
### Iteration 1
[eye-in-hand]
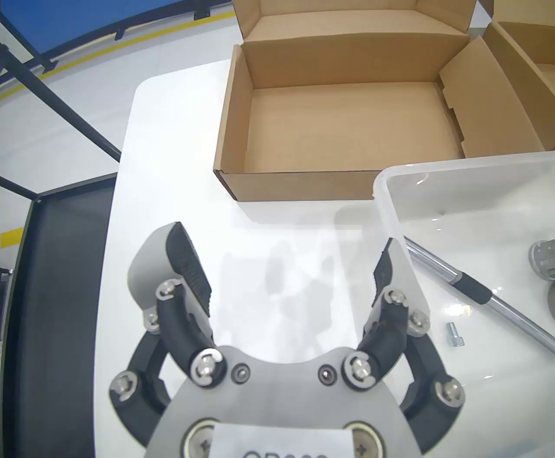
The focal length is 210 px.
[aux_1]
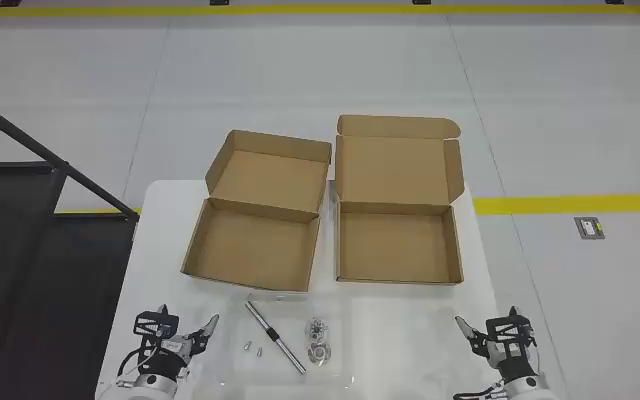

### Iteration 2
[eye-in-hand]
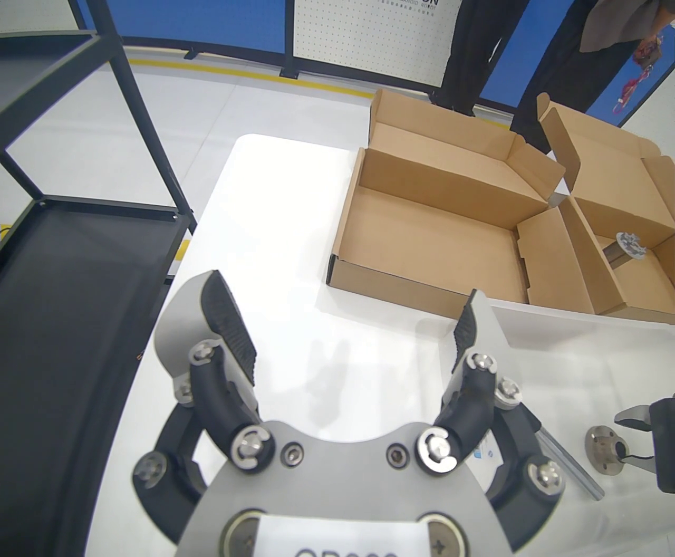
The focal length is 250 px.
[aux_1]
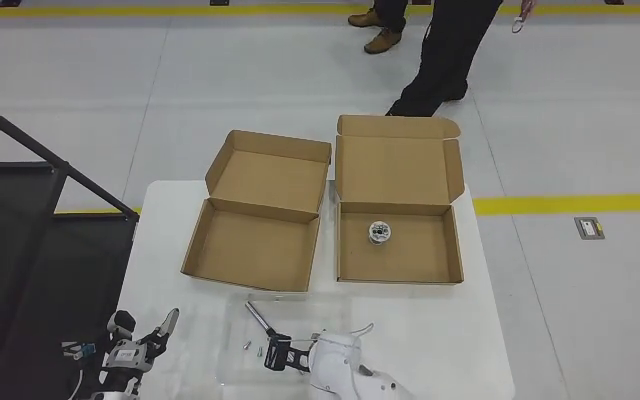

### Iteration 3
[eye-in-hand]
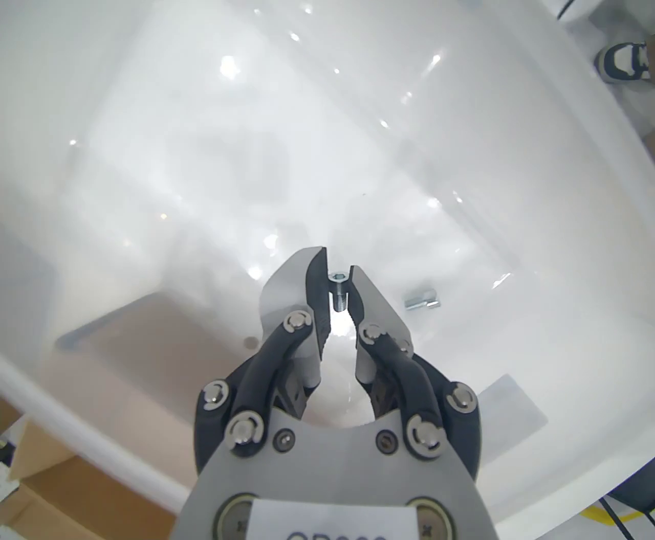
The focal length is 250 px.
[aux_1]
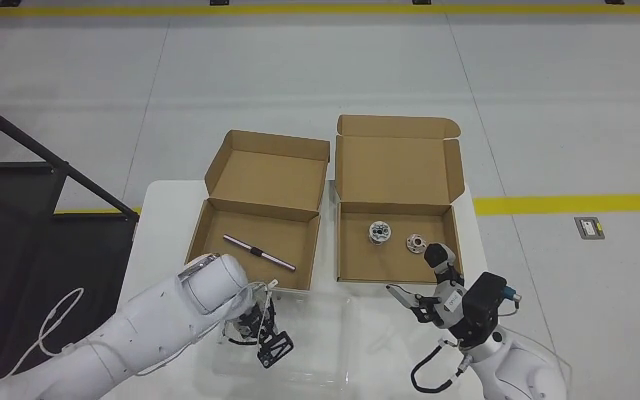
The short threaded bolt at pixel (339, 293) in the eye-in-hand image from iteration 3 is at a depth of 13 cm.
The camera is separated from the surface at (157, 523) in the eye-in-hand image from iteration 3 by 21 cm.
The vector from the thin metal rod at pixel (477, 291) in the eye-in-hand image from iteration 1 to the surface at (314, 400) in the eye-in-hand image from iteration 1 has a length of 23 cm.
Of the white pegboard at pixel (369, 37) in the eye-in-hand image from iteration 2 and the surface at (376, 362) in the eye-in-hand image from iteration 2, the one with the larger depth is the white pegboard at pixel (369, 37) in the eye-in-hand image from iteration 2.
